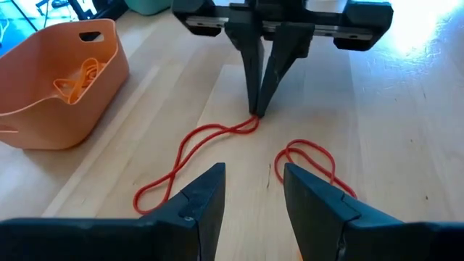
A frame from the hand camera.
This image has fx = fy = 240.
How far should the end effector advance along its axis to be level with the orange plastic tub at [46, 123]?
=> The fingertips would come level with the orange plastic tub after a forward move of 8.1cm.
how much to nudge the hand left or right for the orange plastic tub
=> With respect to the gripper tips, the lateral displacement of the orange plastic tub is 16.2cm to the left.
